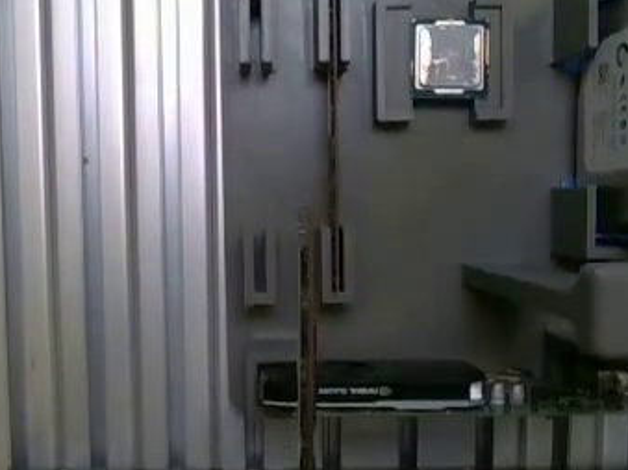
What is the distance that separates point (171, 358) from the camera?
35.8 cm

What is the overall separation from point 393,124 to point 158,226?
0.407 ft

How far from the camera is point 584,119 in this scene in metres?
0.353

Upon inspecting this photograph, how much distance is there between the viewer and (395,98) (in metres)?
0.349

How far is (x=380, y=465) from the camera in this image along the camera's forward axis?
371mm

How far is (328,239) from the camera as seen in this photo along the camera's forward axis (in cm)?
33.9

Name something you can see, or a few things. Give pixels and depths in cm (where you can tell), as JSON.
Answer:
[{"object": "processor chip", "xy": [449, 56], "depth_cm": 34.8}, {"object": "ram", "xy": [306, 354]}, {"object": "green expansion card", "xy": [402, 385], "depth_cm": 29.1}, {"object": "grey parts fixture", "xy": [402, 206], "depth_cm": 36.0}]

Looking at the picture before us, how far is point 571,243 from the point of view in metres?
0.347

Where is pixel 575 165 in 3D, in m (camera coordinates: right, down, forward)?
(0.126, -0.033, 0.367)

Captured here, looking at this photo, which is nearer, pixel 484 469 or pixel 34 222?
pixel 34 222

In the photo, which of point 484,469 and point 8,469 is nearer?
point 8,469

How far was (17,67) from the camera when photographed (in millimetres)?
347

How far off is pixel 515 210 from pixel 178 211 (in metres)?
0.164

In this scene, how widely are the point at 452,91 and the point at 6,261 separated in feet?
0.753

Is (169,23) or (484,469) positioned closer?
(169,23)

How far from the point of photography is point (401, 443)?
0.372 m

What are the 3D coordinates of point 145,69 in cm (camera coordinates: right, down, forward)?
(-8.2, -8.0, 35.4)

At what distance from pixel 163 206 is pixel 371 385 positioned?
0.138m
